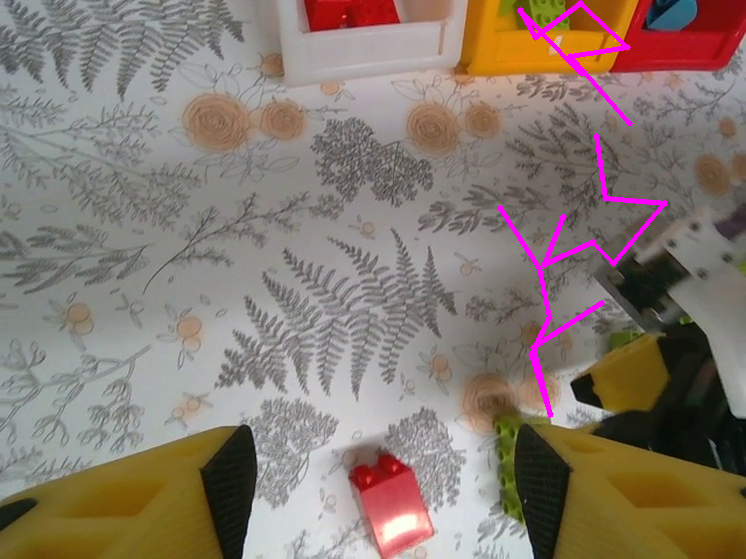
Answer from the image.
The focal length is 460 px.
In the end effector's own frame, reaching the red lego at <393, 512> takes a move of 0.3 in to the right, 5.7 in down and 3.7 in forward.
